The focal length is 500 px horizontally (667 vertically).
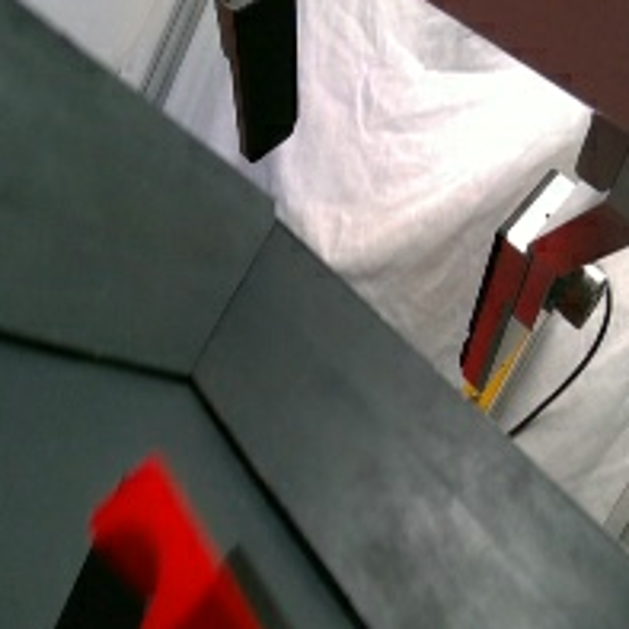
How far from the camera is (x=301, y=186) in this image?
0.740 metres

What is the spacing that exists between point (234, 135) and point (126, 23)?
0.325 metres

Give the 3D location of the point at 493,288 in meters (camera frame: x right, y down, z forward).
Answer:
(0.041, -0.004, 0.112)

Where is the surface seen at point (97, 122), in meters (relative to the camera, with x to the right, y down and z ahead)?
(-0.194, -0.129, 0.457)

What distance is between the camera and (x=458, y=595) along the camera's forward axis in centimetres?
38.4

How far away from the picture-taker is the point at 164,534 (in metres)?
0.139

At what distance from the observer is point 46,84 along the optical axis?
16.51 inches

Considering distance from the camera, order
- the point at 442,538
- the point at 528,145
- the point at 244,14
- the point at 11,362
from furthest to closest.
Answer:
the point at 528,145, the point at 442,538, the point at 11,362, the point at 244,14

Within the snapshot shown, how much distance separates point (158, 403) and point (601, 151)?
0.418m

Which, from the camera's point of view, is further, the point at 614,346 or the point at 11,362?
the point at 614,346

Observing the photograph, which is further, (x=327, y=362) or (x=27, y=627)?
(x=327, y=362)

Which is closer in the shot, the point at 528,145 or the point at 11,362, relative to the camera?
the point at 11,362

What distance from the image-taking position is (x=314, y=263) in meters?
0.616

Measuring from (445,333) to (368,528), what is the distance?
10.45 inches

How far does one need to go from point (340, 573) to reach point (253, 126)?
327 millimetres

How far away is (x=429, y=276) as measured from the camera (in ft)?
2.048

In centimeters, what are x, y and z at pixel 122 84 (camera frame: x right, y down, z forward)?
(-18.3, -16.5, 48.7)

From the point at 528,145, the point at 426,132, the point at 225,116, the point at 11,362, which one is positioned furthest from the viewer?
the point at 225,116

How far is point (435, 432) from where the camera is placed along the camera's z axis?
47.4 cm

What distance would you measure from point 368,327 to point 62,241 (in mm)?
307

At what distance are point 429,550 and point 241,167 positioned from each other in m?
0.578

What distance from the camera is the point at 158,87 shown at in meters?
0.963

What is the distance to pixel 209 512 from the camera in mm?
375
